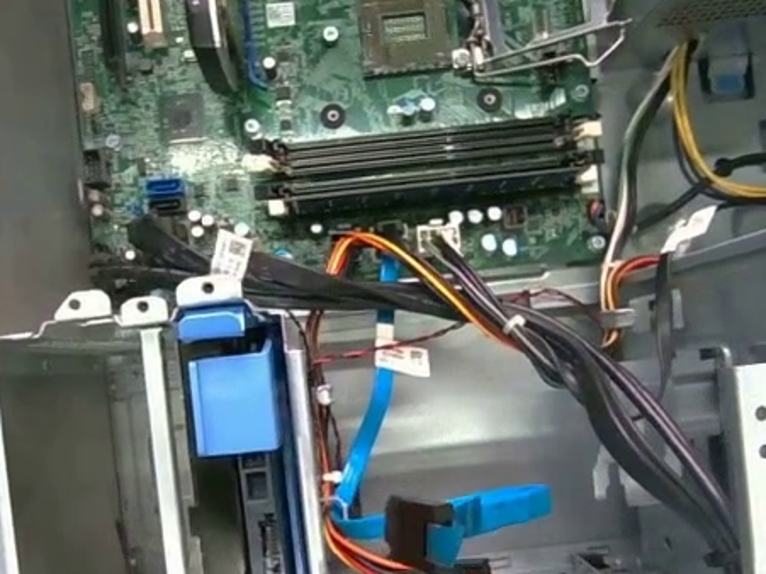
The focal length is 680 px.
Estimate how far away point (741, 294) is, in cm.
22.3
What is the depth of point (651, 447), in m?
0.223
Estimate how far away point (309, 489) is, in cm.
19.2
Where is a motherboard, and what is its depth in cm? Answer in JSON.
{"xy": [282, 101], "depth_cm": 32.0}
